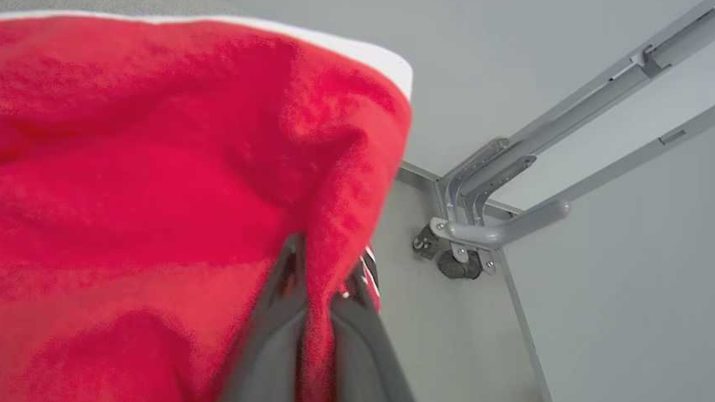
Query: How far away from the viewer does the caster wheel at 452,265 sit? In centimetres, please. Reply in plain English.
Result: The range from the camera to the caster wheel at 452,265 is 83.4 centimetres.
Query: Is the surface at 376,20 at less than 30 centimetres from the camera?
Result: no
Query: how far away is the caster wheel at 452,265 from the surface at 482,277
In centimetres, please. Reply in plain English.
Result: The surface at 482,277 and the caster wheel at 452,265 are 11.6 centimetres apart.
